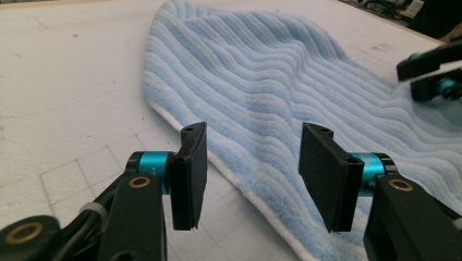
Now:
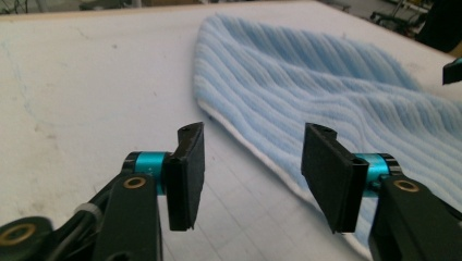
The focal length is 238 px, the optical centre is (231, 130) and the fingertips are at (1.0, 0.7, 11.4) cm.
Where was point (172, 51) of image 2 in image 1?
[135, 39]
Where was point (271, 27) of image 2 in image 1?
[227, 15]
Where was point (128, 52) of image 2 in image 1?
[88, 41]
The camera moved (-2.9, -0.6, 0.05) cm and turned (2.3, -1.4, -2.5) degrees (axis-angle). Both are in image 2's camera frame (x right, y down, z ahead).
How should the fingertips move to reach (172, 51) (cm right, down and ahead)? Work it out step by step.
Same point in image 1: (135, 39)
Lens distortion: small
With the camera's turn undone = (135, 39) rotated by (-2.3, 1.4, 2.5) degrees = (147, 47)
Parallax in x = 147 − 172 = -25 px
Pixels from centre = 147 − 231 = -84 px
Depth = (focal length × move right − pixels from centre × move ahead) ÷ parallax = (238 × (-2.9) − (-84) × 0.05) ÷ (-25) = (-690.2 − (-4.2)) ÷ (-25) = -686 ÷ (-25) = 27.4 cm
Right of the camera = (x − centre x) × depth ÷ focal length = (172 − 231) × 27.4 ÷ 238 = -6.8 cm
Down from the camera = (y − centre y) × depth ÷ focal length = (51 − 130) × 27.4 ÷ 238 = -9.1 cm
From the fingertips = (right, down, depth) − fingertips = (-6.8, -9.1, 27.4) − (1.0, 0.7, 11.4) = (-7.8, -9.8, 16.0) cm
Between the fingers? no
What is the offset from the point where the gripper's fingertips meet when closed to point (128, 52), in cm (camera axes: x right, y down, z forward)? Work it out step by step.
Same point in image 1: (88, 41)
Lens distortion: small
With the camera's turn undone = (88, 41) rotated by (-2.3, 1.4, 2.5) degrees = (101, 47)
Parallax in x = 101 − 128 = -27 px
Pixels from centre = 101 − 231 = -130 px
Depth = (focal length × move right − pixels from centre × move ahead) ÷ parallax = (238 × (-2.9) − (-130) × 0.05) ÷ (-27) = (-690.2 − (-6.5)) ÷ (-27) = -683.7 ÷ (-27) = 25.3 cm
Right of the camera ≈ -11.1 cm
Down from the camera ≈ -8.4 cm
From the fingertips = (right, down, depth) − fingertips = (-11.1, -8.4, 25.3) − (1.0, 0.7, 11.4) = (-12.1, -9.1, 13.9) cm
Between the fingers? no
